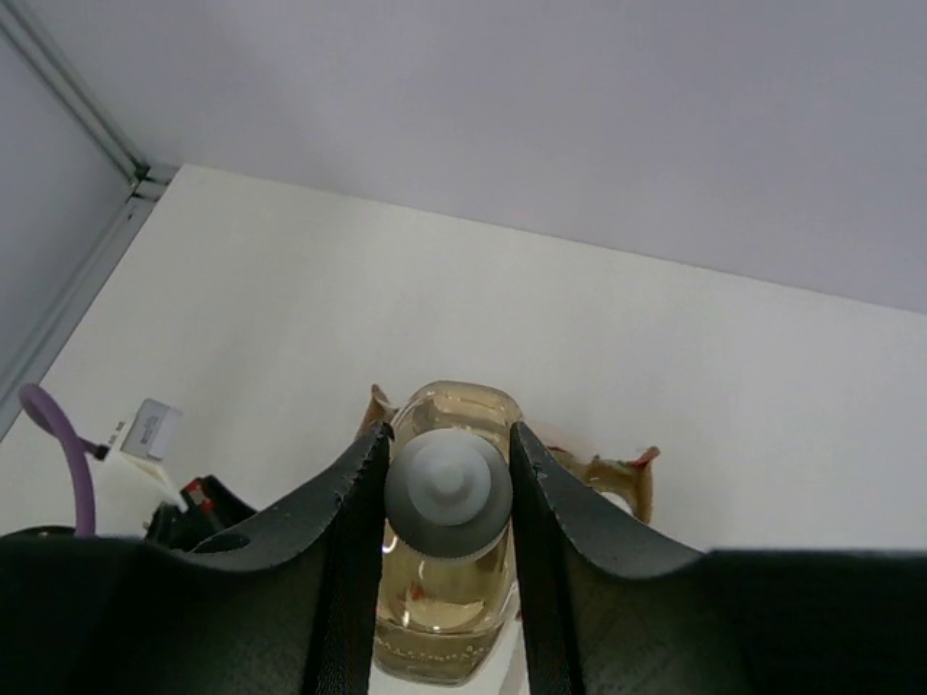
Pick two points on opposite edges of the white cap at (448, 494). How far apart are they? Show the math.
Real size ≈ 2.7 cm
Edge pixels: (448, 429), (448, 558)
Apparent size = 558 - 429 = 129 px
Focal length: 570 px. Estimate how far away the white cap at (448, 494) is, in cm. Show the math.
Depth = focal length · real size / apparent size = 570 · 2.7 / 129 = 11.9 cm
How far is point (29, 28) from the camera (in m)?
0.599
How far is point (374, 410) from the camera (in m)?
0.425
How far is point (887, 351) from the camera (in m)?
0.581
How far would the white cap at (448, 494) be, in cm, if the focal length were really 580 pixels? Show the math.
Depth = focal length · real size / apparent size = 580 · 2.7 / 129 = 12.1 cm
